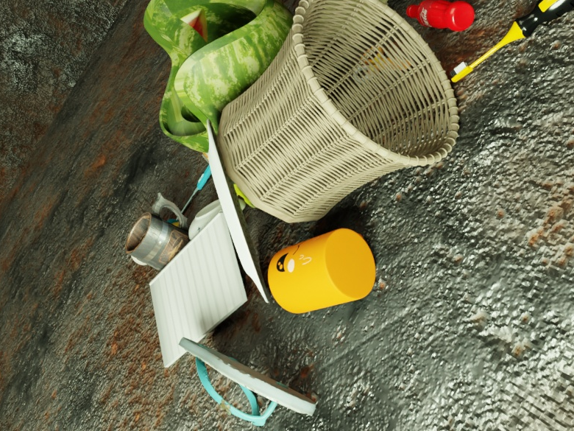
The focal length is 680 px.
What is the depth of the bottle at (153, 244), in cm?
120.2
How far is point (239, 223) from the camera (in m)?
0.849
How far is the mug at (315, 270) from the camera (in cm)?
77.1
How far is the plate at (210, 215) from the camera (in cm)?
105.9
